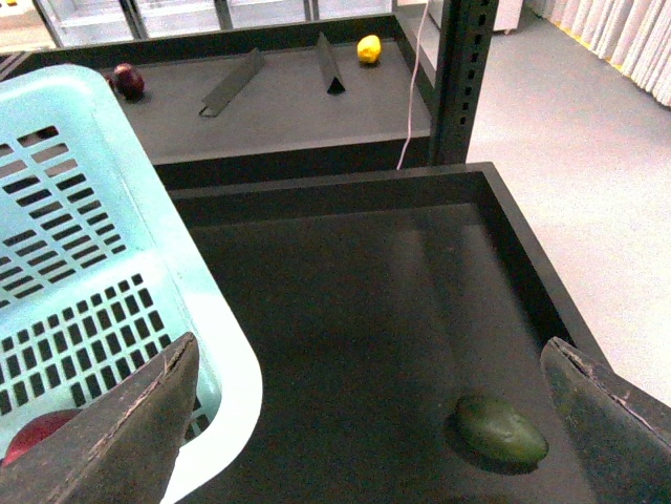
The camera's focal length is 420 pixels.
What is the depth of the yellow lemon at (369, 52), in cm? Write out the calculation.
Actual size ≈ 8.1 cm
Opposite edges: (369, 35), (369, 63)
Size in the image = 63 - 35 = 28 px
Depth = focal length * actual size / size in the image = 420 * 8.1 / 28 = 121.5 cm
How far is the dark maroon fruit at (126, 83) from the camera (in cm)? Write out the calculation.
Actual size ≈ 7.2 cm
Opposite edges: (119, 91), (138, 72)
Size in the image = sqrt((138 - 119)^2 + (91 - 72)^2) = 27 px
Depth = focal length * actual size / size in the image = 420 * 7.2 / 27 = 112.0 cm
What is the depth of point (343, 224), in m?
0.744
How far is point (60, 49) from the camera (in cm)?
127.3
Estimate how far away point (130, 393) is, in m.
0.075
